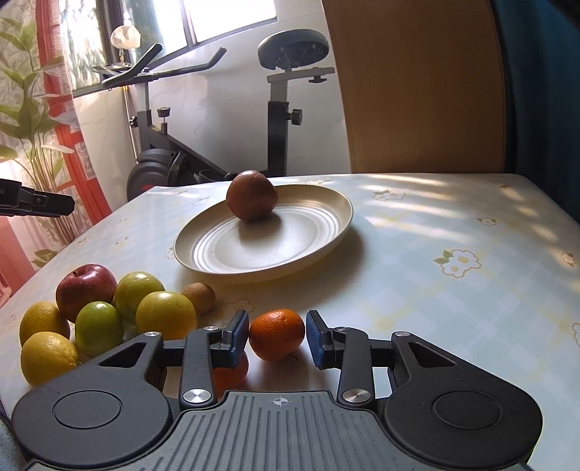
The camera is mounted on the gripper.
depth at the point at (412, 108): 372 millimeters.
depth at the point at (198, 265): 266 millimeters.
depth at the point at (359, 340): 91 millimeters.
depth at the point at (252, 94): 999 millimeters.
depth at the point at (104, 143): 1075 millimeters.
